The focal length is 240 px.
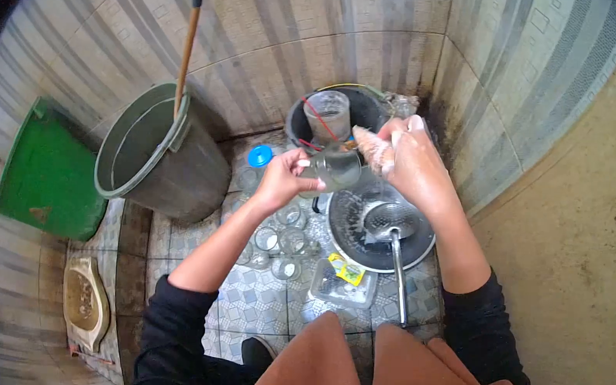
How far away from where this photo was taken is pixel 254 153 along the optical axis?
2.483 ft

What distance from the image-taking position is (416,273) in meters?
0.630

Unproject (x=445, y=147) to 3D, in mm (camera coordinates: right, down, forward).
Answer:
(457, -160, 696)

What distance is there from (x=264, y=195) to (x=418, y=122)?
0.232m

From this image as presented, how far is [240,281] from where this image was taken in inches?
28.65

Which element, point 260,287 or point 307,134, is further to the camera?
point 307,134

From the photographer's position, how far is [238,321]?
0.674m

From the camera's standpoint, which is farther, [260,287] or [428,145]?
[260,287]

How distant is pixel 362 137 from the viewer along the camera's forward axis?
1.035 feet

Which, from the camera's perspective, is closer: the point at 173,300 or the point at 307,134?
the point at 173,300

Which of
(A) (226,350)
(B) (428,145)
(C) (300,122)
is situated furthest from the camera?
(C) (300,122)

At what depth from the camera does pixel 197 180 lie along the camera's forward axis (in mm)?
664

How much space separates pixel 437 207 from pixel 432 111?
27.20 inches

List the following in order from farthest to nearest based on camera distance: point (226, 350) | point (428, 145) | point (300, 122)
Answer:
point (300, 122) → point (226, 350) → point (428, 145)

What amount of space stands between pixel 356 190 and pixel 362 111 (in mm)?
336

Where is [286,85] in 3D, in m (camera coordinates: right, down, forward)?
(-0.074, -0.356, 0.736)

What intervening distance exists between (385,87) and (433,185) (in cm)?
63.8

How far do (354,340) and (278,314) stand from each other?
0.249 meters

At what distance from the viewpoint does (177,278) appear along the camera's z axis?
28.4 cm

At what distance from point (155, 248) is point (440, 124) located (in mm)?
1222

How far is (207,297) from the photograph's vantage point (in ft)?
1.017

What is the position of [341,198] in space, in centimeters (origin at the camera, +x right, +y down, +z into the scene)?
(10.2, 1.6, 71.4)

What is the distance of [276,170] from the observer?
349 mm
